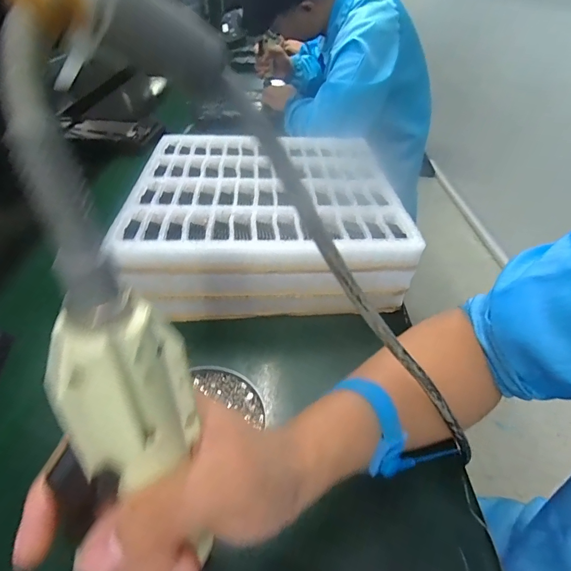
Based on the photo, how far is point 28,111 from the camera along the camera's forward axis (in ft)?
0.30

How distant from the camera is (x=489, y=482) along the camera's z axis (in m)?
0.96

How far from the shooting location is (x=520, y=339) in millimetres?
275

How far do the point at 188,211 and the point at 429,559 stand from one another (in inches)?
15.78

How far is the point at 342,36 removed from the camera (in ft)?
2.50

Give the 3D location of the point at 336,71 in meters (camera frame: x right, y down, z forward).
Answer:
(0.100, -0.418, 0.745)

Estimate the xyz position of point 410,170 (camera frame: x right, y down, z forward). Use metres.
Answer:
(0.303, -0.279, 0.925)

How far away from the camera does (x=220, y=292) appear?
425 millimetres

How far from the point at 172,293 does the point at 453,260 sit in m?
1.55

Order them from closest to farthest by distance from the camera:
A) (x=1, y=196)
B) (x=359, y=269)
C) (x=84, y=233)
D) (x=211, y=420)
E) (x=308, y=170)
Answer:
(x=84, y=233) < (x=211, y=420) < (x=359, y=269) < (x=308, y=170) < (x=1, y=196)

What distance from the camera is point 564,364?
9.94 inches

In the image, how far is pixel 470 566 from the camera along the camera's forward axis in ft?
0.88

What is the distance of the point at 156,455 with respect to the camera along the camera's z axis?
5.57 inches

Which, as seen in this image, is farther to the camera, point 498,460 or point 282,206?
point 498,460

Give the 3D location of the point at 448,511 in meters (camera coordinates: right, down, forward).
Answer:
(0.127, 0.177, 0.299)

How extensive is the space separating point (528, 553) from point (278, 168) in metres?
0.50

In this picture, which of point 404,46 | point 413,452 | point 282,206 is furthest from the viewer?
point 404,46

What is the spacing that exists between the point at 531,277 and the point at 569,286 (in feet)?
0.09

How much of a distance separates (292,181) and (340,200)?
78 millimetres

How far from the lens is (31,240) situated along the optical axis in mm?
643

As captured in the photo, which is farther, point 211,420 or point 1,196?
point 1,196

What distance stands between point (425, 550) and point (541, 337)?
175 mm

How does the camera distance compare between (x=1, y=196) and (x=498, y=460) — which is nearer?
(x=1, y=196)
